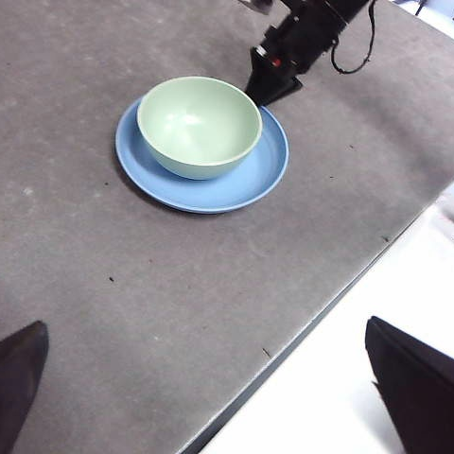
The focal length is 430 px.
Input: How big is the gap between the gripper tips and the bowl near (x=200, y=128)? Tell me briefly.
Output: Distance is 441 millimeters.
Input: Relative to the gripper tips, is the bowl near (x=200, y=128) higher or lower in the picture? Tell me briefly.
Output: The bowl near (x=200, y=128) is higher in the picture.
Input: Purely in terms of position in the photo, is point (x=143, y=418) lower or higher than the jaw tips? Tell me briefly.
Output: Point (x=143, y=418) is lower in the photo.
